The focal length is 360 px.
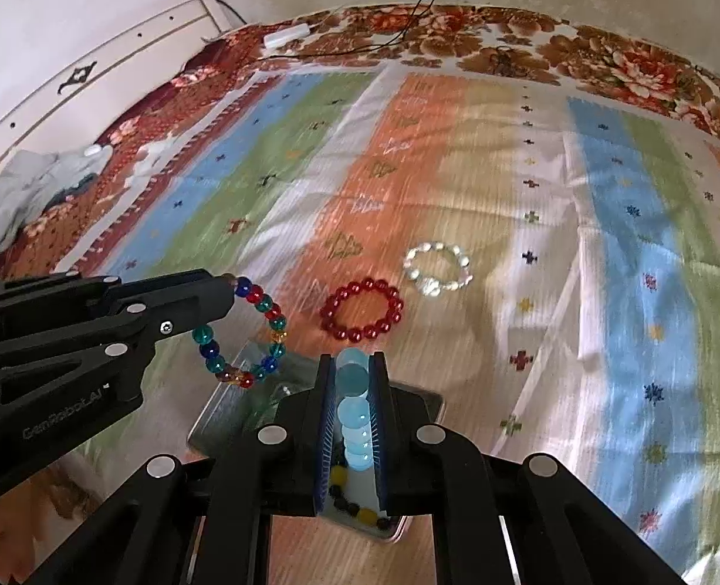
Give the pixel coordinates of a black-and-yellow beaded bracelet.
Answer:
(353, 496)

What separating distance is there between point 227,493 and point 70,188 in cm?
79.5

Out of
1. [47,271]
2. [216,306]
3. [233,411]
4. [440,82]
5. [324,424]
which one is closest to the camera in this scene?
[324,424]

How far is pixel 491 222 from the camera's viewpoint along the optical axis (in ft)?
1.185

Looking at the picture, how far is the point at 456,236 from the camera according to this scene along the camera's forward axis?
35.8 centimetres

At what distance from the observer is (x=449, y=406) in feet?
0.852

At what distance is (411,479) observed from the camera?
68 mm

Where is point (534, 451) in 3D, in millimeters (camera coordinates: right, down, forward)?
(123, 113, 215)

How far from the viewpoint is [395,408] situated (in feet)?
0.292

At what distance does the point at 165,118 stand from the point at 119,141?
0.412ft

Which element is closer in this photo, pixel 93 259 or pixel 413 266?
pixel 413 266

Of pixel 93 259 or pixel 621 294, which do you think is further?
pixel 93 259

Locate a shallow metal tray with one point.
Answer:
[418,399]

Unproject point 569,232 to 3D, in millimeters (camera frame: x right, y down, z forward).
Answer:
(223, -63, 335)

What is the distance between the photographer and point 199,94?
2.423 ft

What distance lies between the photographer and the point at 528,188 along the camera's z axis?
0.384 m

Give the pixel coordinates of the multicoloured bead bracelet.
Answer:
(242, 334)

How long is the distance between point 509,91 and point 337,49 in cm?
46.5

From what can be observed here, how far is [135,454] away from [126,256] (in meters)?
0.280

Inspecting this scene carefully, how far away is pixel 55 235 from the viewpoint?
47.3cm
